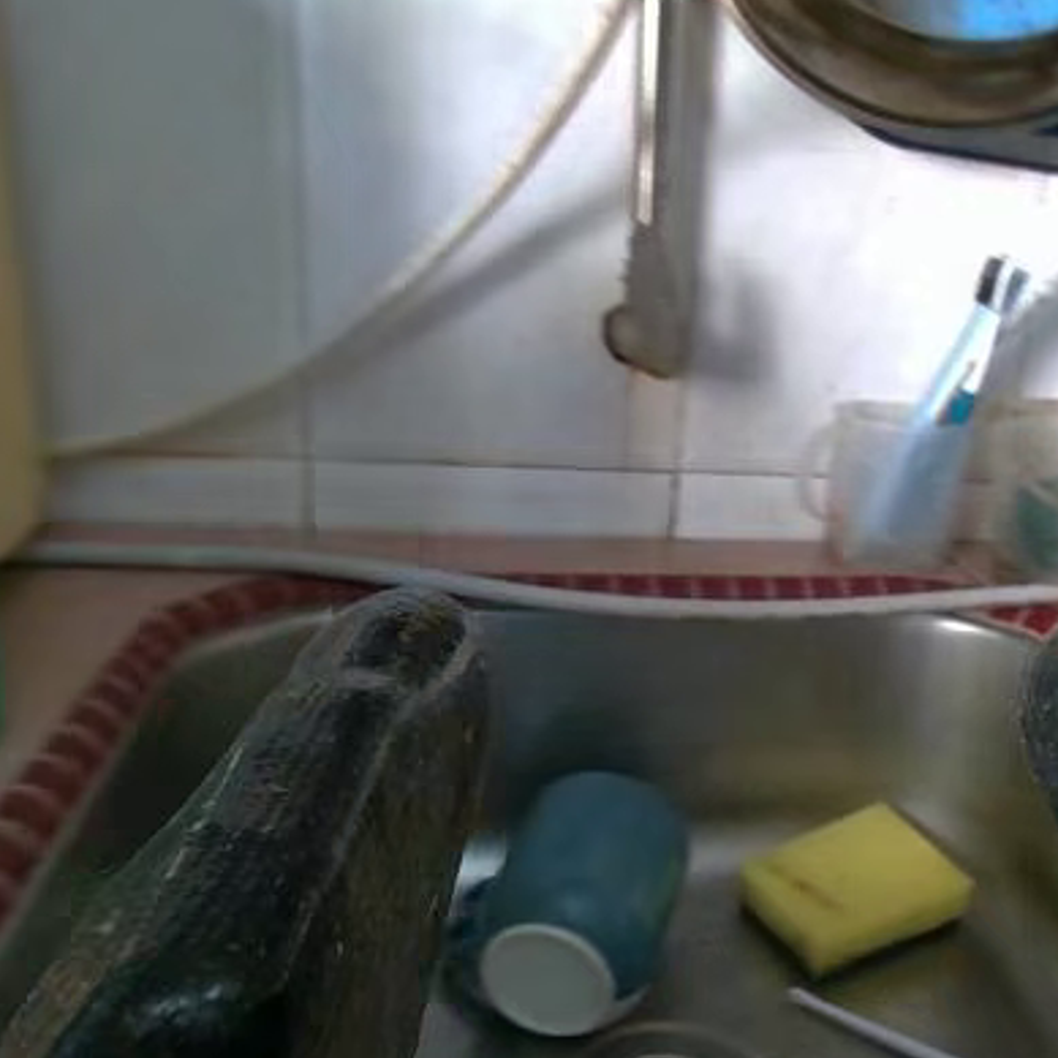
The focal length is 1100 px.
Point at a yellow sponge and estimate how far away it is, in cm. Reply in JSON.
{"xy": [855, 882], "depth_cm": 51.4}
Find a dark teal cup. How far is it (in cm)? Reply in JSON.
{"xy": [572, 896], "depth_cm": 42.8}
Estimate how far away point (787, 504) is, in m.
0.596
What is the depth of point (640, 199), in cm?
50.6
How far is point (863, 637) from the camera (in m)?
0.527
